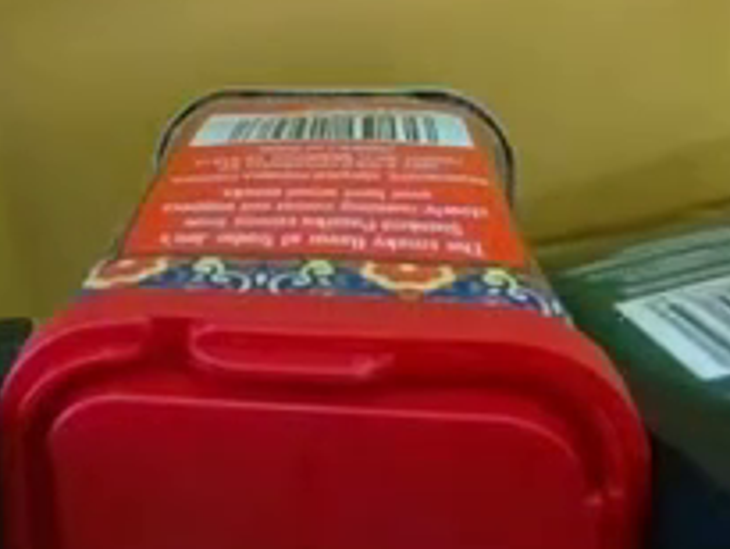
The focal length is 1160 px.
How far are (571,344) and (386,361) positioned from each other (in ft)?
0.043

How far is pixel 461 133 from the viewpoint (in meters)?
0.124

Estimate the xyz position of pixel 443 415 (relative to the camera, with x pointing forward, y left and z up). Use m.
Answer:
(0.079, -0.005, -0.009)

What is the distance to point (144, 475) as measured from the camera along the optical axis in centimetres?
7.9

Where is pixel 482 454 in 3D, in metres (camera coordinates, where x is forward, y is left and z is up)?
(0.080, -0.007, -0.012)

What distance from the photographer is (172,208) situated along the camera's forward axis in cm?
10.0

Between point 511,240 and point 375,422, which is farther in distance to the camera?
point 511,240

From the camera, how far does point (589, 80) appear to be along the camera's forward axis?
174 millimetres

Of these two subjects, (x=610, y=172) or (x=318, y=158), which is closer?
(x=318, y=158)

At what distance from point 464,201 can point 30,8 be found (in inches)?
3.48

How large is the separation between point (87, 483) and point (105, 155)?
0.100m

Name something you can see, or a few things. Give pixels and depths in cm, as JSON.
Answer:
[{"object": "red flip lid", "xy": [325, 511], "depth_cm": 8.1}]

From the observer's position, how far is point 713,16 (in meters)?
0.172

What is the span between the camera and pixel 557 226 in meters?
0.181

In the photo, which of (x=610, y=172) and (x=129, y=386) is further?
(x=610, y=172)

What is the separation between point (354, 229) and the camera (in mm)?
97

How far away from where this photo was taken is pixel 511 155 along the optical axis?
17.5 cm

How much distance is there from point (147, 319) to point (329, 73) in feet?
0.320
